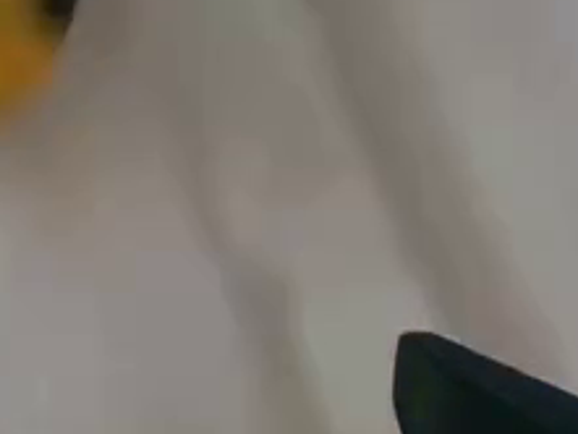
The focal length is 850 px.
Query: Which is the closer of the two, the spot at pixel x=406, y=390 or the spot at pixel x=294, y=424?
Result: The spot at pixel x=406, y=390
Query: Quick one: the spot at pixel x=493, y=124 nearer the lens than the spot at pixel x=14, y=380?
Result: Nope
Query: What is the distance between the camera and the spot at pixel x=320, y=111? A rough figure will do. Write numbers in words.
Result: Twenty-five centimetres
Query: Work out how far the spot at pixel x=14, y=380 is from the spot at pixel x=92, y=228. A rough figure will do. Write numbers in words.
Result: Five centimetres
Query: How far back from the lens is the spot at pixel x=92, y=228? A rough figure will do. Write numbers in words.
Result: Twenty-three centimetres
Query: Distance of the spot at pixel x=247, y=364 from camera < 12 centimetres?
Result: Nope
